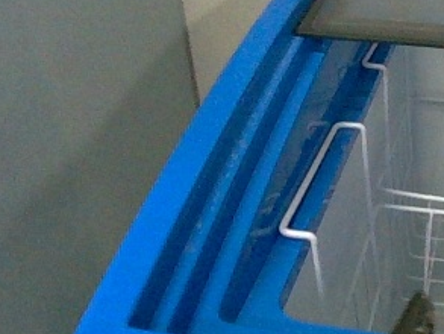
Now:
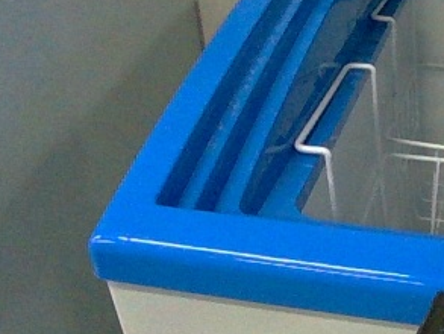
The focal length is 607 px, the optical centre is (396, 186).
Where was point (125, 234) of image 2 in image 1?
out of view
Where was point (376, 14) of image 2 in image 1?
[367, 61]
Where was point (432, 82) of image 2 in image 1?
[426, 116]
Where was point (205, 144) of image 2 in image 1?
[183, 246]
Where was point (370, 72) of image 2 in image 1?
[359, 131]
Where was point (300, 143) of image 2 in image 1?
[285, 226]
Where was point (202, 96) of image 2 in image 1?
[180, 192]
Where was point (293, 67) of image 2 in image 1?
[278, 144]
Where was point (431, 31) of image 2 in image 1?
[424, 65]
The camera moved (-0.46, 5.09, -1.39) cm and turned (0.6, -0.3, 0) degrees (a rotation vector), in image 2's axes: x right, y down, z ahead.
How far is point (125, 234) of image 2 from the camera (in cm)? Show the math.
In image 1: out of view, so can't triangulate
Depth by eye ≈ 24.6 cm
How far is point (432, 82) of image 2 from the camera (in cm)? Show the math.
In image 1: (426, 116)
Lens distortion: small
Corrected for the turn = (426, 116) rotated by (-0.6, 0.3, 0) degrees = (429, 122)
Parallax in y = 122 − 82 = 40 px
Pixels from centre = 122 − 186 = -64 px
Depth = (focal length × move down − pixels from centre × move ahead) / parallax = (607 × 5.09 − (-64) × (-1.39)) / 40 = (3089.63 − 88.96) / 40 = 3000.67 / 40 = 75.0 cm
